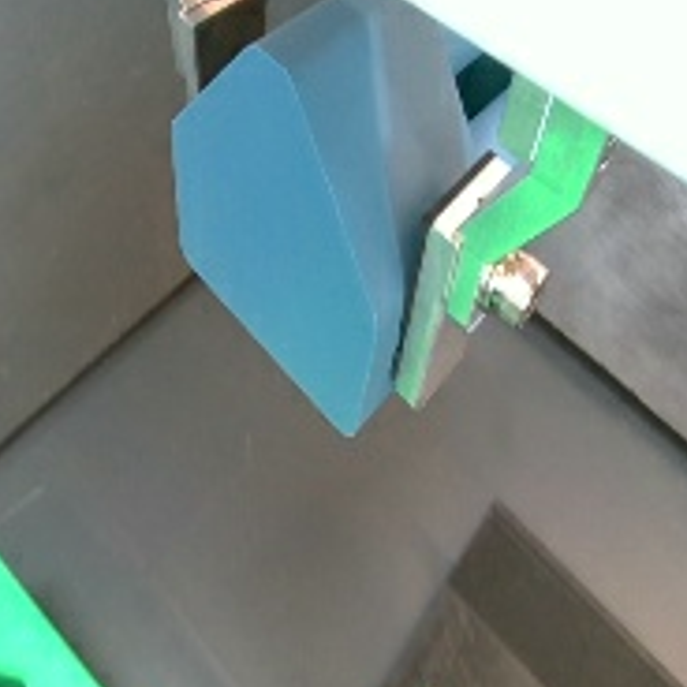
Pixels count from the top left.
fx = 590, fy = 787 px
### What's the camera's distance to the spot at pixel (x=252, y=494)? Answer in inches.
12.2 in.

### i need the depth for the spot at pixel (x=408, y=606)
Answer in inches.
11.6 in.

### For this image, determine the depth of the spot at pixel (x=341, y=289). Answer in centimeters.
12.4 cm.

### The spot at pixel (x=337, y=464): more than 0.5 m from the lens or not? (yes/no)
No.

